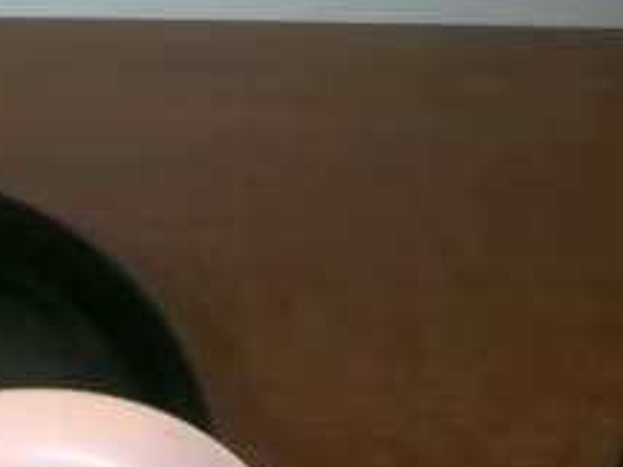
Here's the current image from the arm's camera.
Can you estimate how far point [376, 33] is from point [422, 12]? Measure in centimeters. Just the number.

4.1

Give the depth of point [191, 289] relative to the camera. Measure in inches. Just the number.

15.4

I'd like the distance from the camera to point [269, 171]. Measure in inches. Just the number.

18.6

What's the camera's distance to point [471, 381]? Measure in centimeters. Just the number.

36.5

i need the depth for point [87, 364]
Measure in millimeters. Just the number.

342

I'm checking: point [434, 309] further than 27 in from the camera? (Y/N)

N.

